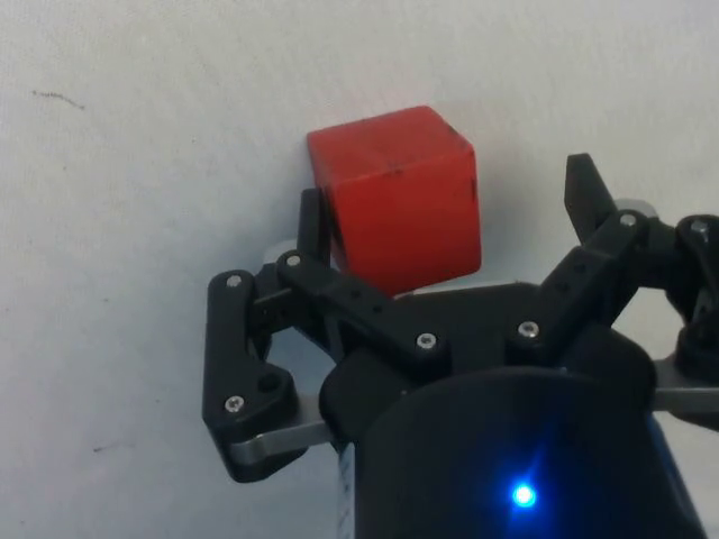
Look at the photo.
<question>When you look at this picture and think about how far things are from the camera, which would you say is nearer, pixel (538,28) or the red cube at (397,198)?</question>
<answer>The nearer one is the red cube at (397,198).</answer>
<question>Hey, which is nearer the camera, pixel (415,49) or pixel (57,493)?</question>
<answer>Pixel (415,49), by the look of it.</answer>
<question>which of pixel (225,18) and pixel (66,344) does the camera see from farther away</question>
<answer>Pixel (66,344) is the more distant one.</answer>
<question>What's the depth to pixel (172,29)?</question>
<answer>About 22.8 cm.</answer>
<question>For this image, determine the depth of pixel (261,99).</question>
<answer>Looks like 24.7 cm.</answer>
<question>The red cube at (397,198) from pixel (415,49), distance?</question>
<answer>Around 6.6 cm, point to point.</answer>
